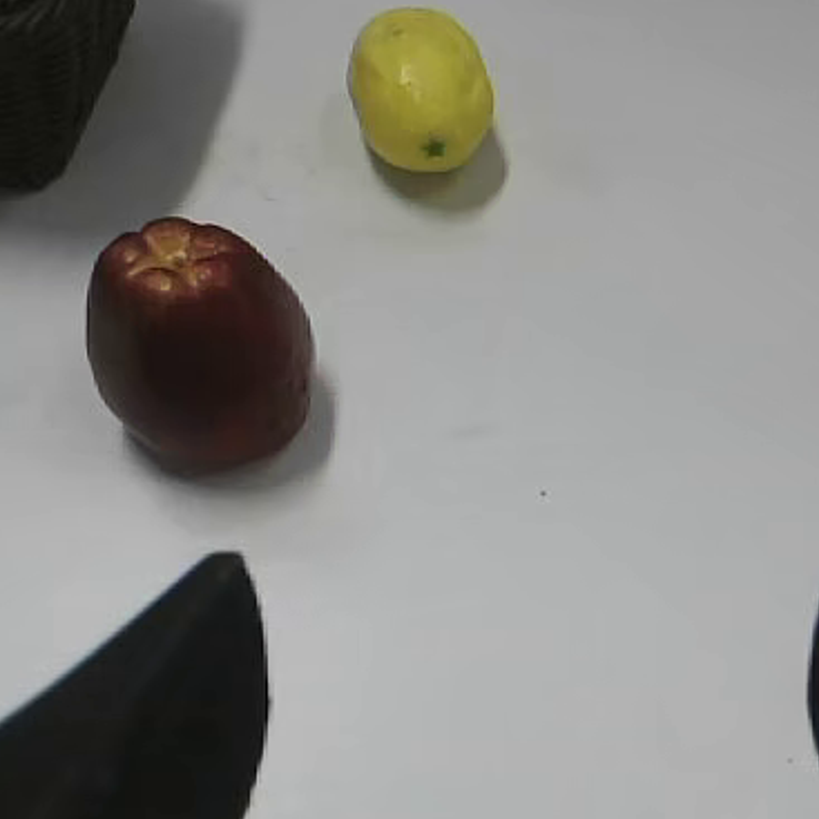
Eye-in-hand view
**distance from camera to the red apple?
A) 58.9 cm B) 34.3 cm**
B)

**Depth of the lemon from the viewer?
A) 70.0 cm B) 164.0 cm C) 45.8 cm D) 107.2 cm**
C)

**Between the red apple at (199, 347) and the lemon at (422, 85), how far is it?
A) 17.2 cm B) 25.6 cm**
A)

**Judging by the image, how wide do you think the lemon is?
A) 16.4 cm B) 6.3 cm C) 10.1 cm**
B)

